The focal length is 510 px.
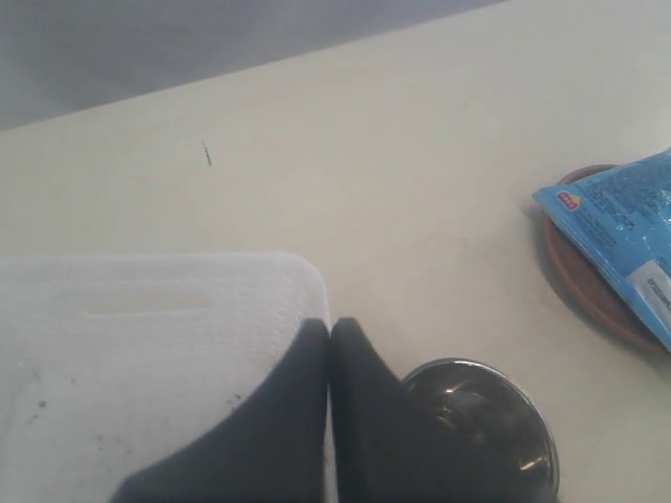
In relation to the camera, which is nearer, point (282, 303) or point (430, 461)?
point (430, 461)

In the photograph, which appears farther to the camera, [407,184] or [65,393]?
[407,184]

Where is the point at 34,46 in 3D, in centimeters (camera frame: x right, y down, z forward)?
(-18.8, -11.4, 32.6)

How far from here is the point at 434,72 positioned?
0.45 metres

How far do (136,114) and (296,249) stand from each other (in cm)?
15.6

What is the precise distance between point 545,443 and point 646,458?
5.11 inches

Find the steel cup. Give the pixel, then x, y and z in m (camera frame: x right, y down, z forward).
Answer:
[493, 420], at (0.065, 0.079, 0.213)

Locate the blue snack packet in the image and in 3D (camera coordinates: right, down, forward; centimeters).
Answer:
(629,232), at (17.8, 0.2, 31.4)

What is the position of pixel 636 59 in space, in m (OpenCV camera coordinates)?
(0.290, -0.163, 0.500)

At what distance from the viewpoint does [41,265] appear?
19.7 cm

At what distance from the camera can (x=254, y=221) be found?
328 mm

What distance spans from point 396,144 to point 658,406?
0.767ft

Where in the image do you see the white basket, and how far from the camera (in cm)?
(137, 347), 25.7 cm

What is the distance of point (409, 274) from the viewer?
0.32 meters

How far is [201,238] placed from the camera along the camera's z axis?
0.32m

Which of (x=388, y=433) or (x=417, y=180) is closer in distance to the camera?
(x=388, y=433)

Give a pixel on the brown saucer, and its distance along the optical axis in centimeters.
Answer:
(587,288), 31.9 centimeters

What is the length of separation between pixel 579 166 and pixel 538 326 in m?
0.15

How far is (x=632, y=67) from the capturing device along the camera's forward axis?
1.609 feet

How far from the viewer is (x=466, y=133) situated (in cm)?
40.6

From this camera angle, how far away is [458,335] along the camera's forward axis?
0.30m
